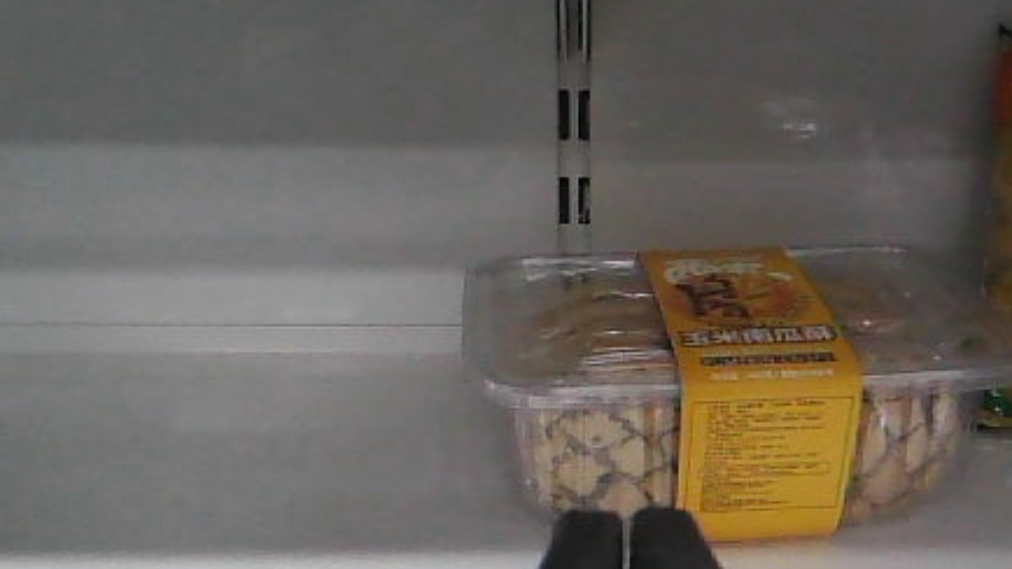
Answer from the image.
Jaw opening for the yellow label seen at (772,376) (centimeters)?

~7 centimeters

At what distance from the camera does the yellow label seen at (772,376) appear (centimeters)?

~45 centimeters

